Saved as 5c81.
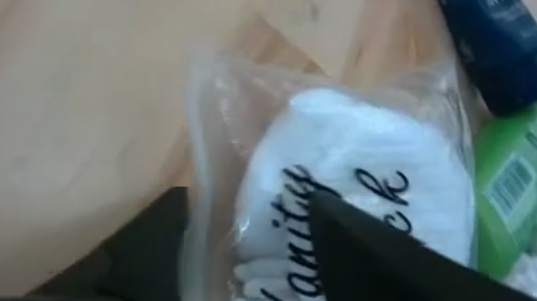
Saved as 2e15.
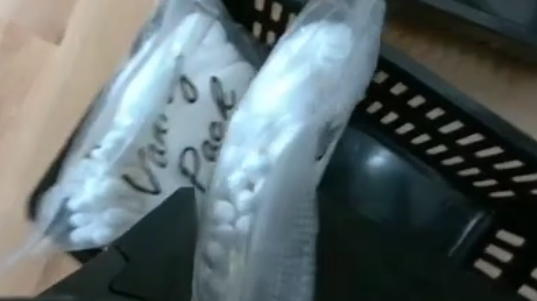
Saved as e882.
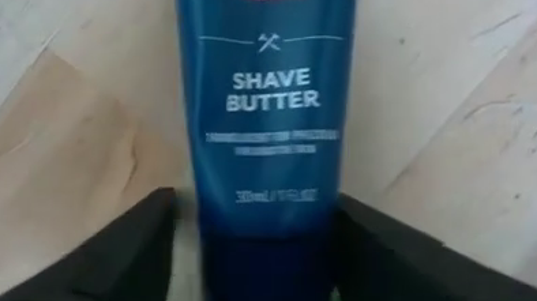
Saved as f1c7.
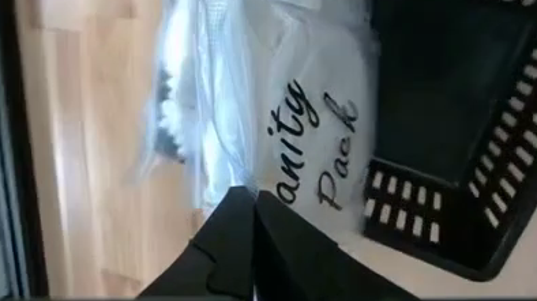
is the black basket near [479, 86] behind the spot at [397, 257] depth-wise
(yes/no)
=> no
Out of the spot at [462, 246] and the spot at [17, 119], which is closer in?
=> the spot at [462, 246]
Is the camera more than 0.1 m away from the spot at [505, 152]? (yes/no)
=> yes
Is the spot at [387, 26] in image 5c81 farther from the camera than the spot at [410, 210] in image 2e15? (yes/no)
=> no
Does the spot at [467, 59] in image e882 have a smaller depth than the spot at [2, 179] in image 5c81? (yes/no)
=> no
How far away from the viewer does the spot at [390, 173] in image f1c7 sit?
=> 0.228 m
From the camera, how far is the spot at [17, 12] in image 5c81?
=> 0.085 m
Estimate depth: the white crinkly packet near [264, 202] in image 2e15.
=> 0.094 m
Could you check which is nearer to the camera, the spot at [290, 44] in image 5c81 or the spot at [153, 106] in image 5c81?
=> the spot at [153, 106] in image 5c81
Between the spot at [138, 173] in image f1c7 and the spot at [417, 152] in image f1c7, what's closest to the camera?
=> the spot at [417, 152] in image f1c7
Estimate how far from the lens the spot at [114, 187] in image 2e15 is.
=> 0.116 m
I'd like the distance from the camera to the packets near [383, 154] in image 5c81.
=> 0.120 m
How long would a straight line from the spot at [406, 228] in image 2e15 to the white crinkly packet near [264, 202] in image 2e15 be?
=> 0.112 m
